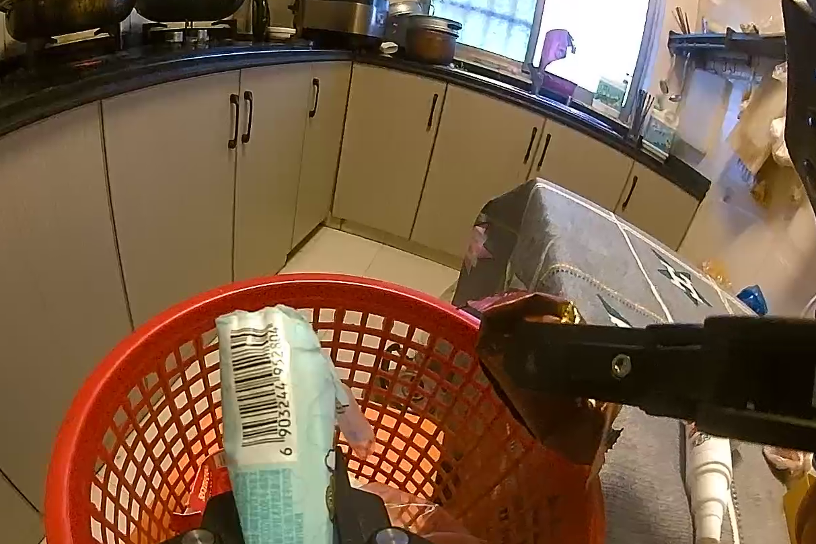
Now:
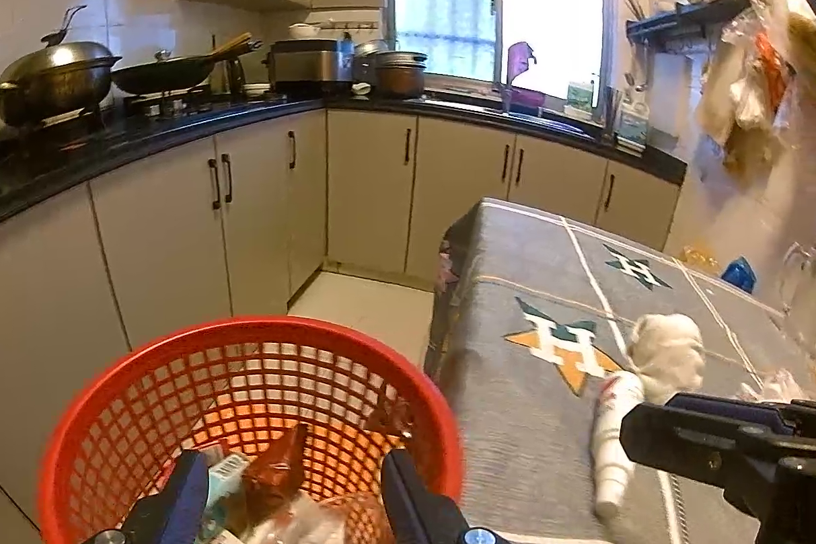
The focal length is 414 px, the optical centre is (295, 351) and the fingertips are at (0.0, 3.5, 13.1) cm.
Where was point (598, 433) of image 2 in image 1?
[694, 464]
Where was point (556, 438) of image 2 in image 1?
[658, 463]
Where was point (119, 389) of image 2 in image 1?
[153, 356]
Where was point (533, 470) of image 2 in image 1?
[647, 499]
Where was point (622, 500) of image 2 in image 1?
[720, 536]
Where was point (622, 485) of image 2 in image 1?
[720, 520]
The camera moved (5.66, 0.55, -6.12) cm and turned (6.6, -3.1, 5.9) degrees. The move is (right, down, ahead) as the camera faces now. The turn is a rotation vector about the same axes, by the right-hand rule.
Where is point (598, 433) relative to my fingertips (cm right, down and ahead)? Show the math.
In image 1: (694, 464)
Lens distortion: too large to triangulate
Depth ~ 17.2 cm
Right of the camera ~ 16.0 cm
Down from the camera ~ 4.3 cm
Offset = (right, down, depth) - fingertips = (16.0, 4.3, 17.2) - (0.0, 3.5, 13.1) = (16.0, 0.8, 4.1) cm
Is that point where the fingertips would close? no
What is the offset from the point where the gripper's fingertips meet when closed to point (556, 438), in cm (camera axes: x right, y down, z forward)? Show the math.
In image 1: (658, 463)
Lens distortion: too large to triangulate
Depth ~ 18.7 cm
Right of the camera ~ 14.0 cm
Down from the camera ~ 4.7 cm
Offset = (right, down, depth) - fingertips = (14.0, 4.7, 18.7) - (0.0, 3.5, 13.1) = (14.0, 1.2, 5.6) cm
Is that point where the fingertips would close? no
